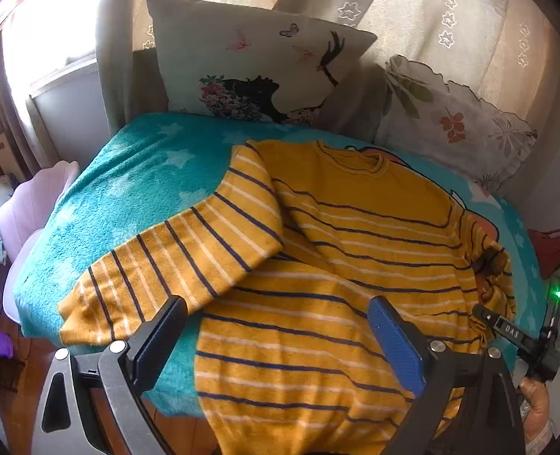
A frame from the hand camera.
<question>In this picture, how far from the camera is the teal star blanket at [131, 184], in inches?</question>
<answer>Close to 12.3 in.</answer>
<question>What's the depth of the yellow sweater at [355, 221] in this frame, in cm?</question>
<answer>The yellow sweater at [355, 221] sits about 30.7 cm away.</answer>
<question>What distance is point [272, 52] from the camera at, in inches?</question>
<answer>About 10.9 in from the camera.</answer>
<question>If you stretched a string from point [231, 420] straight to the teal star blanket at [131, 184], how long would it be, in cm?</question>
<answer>Close to 35.5 cm.</answer>
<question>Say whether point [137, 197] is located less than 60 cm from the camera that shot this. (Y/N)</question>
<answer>Y</answer>
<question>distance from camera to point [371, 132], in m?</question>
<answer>Estimated at 0.479 m.</answer>
